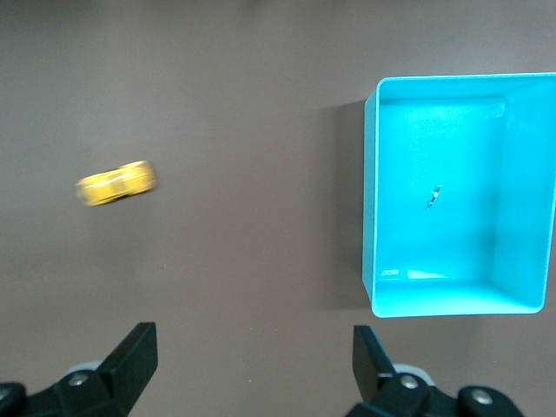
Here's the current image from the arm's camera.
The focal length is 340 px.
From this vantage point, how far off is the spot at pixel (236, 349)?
about 23.3 inches
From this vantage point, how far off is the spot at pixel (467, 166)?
about 21.0 inches
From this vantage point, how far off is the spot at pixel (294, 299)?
about 22.6 inches
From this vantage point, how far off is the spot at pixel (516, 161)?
about 19.6 inches
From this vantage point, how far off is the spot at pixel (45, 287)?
about 22.6 inches
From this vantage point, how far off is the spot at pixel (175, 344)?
about 23.2 inches
